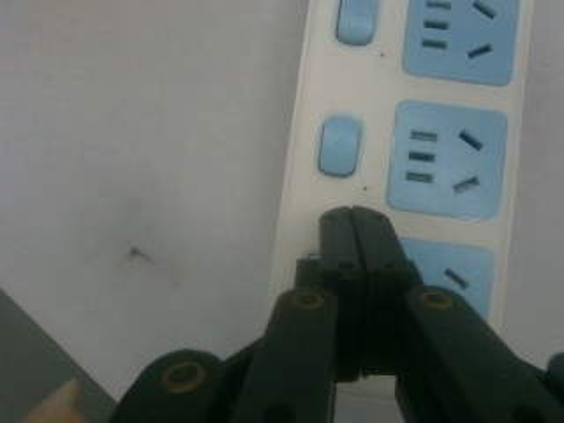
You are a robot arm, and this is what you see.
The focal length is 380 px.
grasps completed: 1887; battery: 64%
Tell me the distance from the viewpoint to the white plastic power strip seen at (400, 113). Answer in centimeters. -> 11.3cm
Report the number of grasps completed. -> 1887 grasps
Who's closer to the camera, the surface at (515, 161) or the surface at (178, 192)? -> The surface at (515, 161)
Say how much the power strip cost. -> Can't tell from the photo.
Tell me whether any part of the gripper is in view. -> Yes, it is.
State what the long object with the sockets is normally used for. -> It is used to supply electricity to several plugged-in devices at once.
